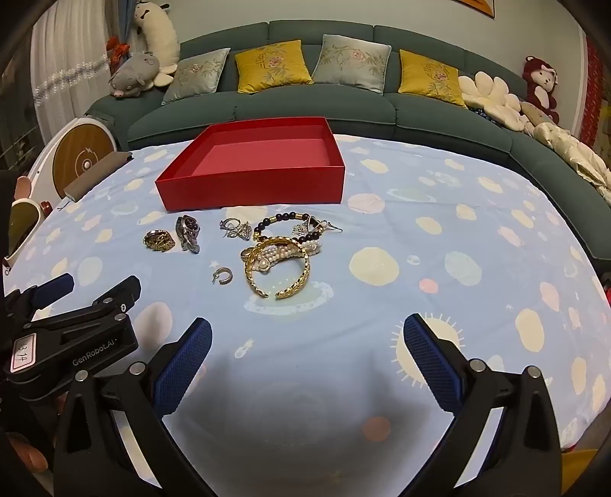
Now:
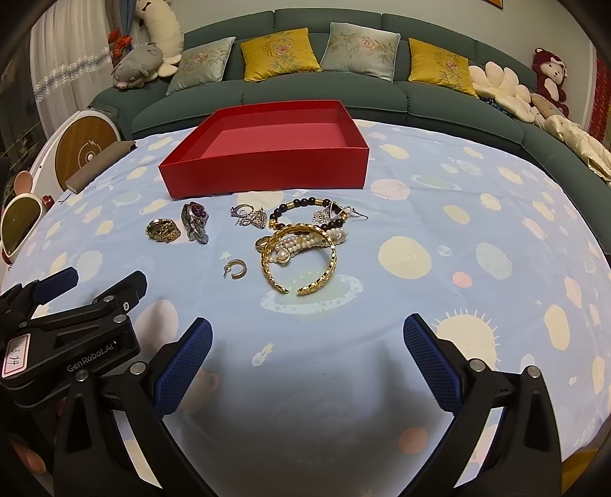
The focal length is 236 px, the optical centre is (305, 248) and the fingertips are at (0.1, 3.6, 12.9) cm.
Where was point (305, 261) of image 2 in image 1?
[282, 270]
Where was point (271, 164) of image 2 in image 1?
[256, 182]
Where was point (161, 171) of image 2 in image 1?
[157, 186]
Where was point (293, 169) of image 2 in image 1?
[276, 186]
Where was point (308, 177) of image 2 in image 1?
[290, 194]
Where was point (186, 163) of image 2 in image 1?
[180, 179]
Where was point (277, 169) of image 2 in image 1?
[262, 187]
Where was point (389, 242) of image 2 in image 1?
[361, 252]
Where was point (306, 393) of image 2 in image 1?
[282, 382]
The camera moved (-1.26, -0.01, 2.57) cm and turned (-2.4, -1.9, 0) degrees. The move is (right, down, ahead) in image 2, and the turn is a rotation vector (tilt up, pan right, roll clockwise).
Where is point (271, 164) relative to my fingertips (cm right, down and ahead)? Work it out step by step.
Same point in image 1: (256, 182)
Lens distortion: small
Corrected for the turn = (256, 182) rotated by (2.4, 1.9, 0) degrees = (264, 172)
Parallax in y = 172 - 164 = 8 px, too small to triangulate
Depth by eye ≈ 23.5 cm
Right of the camera ≈ -3.6 cm
Down from the camera ≈ -8.8 cm
Offset = (right, down, depth) - fingertips = (-3.6, -8.8, 23.5) - (0.1, 3.6, 12.9) = (-3.7, -12.4, 10.6) cm
Would the fingertips close on that exact spot? no
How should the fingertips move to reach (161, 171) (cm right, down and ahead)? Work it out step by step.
Same point in image 1: (157, 186)
Lens distortion: too large to triangulate
Depth by eye ≈ 22.9 cm
Right of the camera ≈ -17.0 cm
Down from the camera ≈ -9.0 cm
Offset = (right, down, depth) - fingertips = (-17.0, -9.0, 22.9) - (0.1, 3.6, 12.9) = (-17.1, -12.6, 10.0) cm
Would the fingertips close on that exact spot? no
